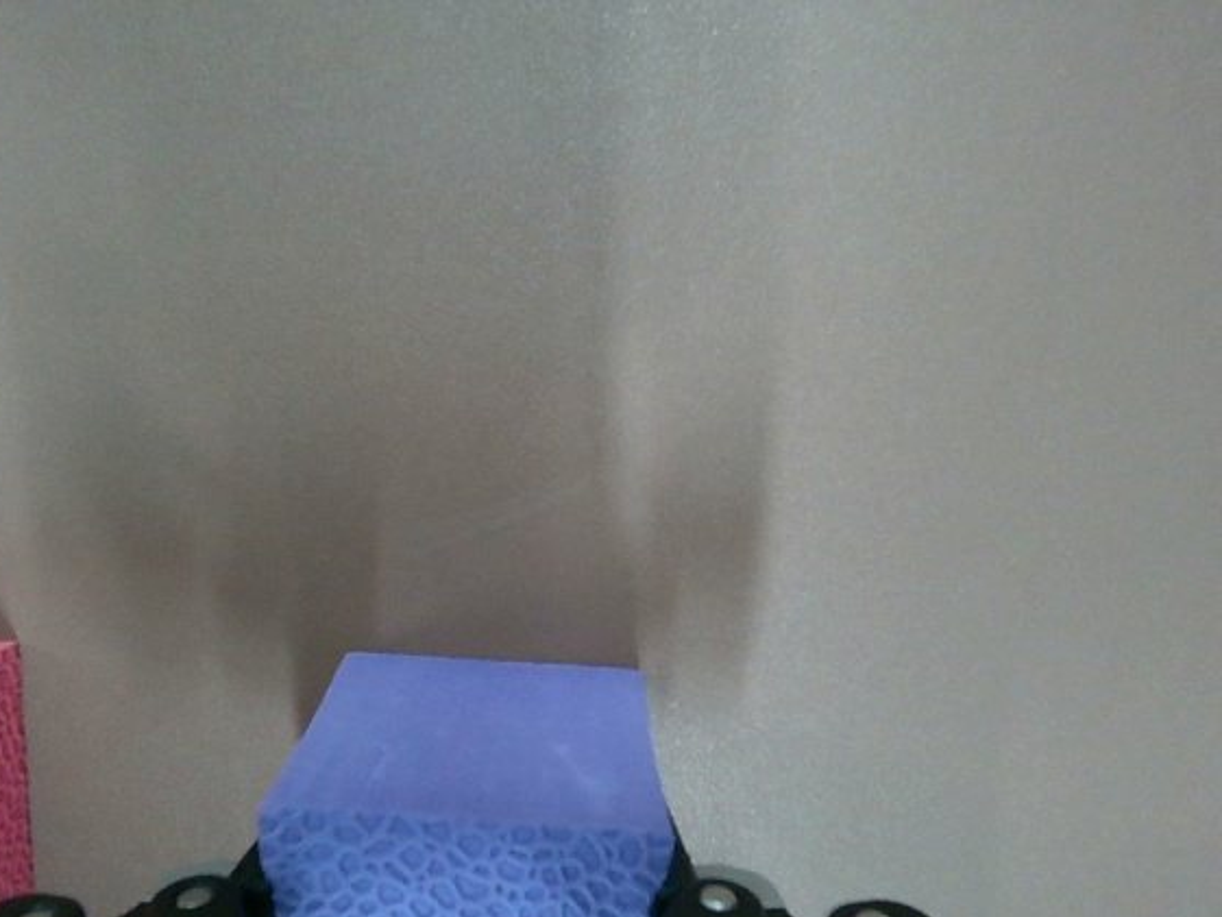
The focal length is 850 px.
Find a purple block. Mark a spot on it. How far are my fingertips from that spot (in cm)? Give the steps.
Where the fingertips would meet: pixel (478, 851), depth ≈ 16.4 cm
Purple block: pixel (465, 822), depth ≈ 11.2 cm
Forward = object depth - fingertip depth = 11.2 - 16.4 = -5.2 cm
Right of the fingertips ≈ 0.1 cm
Down from the fingertips ≈ -2.4 cm
Distance = √(forward² + right² + down²) = √((-5.2)² + 0.1² + (-2.4)²) = 5.7 cm
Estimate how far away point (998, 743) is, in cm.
17.4
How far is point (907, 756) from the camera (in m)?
0.174
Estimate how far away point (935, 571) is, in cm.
16.7
